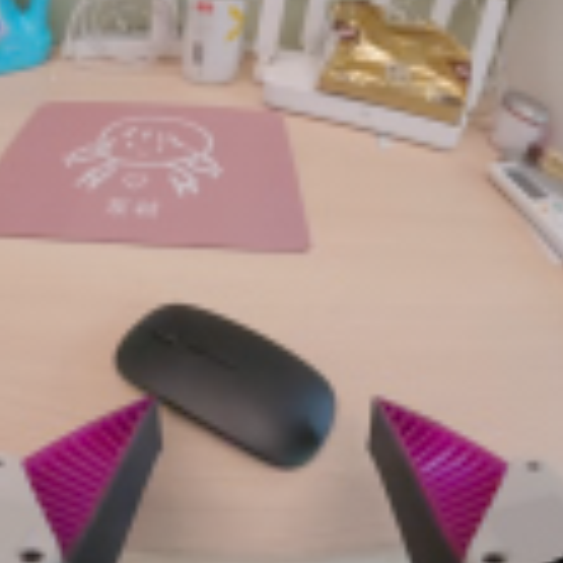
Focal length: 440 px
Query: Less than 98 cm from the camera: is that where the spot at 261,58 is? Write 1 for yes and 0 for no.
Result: 1
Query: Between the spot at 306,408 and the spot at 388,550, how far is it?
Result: approximately 8.2 cm
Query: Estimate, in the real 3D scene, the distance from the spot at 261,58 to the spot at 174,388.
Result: approximately 39.3 cm
